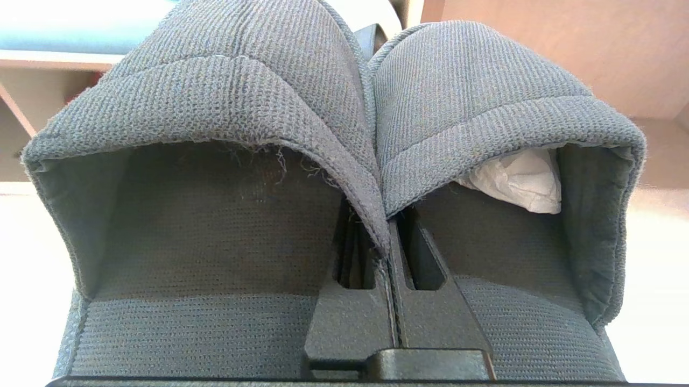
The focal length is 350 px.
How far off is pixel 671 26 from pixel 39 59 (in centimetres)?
169.0

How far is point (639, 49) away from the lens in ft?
3.753

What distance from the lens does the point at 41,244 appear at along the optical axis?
84.6 cm

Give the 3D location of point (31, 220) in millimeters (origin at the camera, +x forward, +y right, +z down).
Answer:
(895, -822, 68)

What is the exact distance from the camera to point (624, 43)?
1.134m

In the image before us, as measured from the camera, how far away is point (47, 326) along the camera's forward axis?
0.711m

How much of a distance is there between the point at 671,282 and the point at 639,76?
76.3 centimetres

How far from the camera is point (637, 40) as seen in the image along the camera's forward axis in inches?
44.31

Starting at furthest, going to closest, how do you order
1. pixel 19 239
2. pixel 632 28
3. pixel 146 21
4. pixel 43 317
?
pixel 632 28 > pixel 19 239 > pixel 43 317 > pixel 146 21

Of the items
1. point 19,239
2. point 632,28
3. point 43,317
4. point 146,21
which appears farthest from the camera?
point 632,28

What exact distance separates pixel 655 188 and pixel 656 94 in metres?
0.424

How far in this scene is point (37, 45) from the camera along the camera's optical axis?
2.060 ft

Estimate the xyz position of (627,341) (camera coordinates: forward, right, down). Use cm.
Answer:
(75.1, 61.6, 32.2)

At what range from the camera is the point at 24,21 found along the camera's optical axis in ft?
1.972

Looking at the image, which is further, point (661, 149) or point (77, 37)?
point (661, 149)

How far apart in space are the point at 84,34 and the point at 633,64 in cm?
157.2

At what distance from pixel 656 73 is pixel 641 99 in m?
0.102

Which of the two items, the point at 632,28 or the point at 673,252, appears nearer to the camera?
the point at 673,252

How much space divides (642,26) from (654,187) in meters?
0.518

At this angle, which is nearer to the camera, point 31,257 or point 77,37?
point 77,37

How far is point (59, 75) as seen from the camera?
76.8 centimetres

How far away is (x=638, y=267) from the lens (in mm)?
882

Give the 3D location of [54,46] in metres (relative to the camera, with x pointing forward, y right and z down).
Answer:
(0.630, -0.536, -0.272)
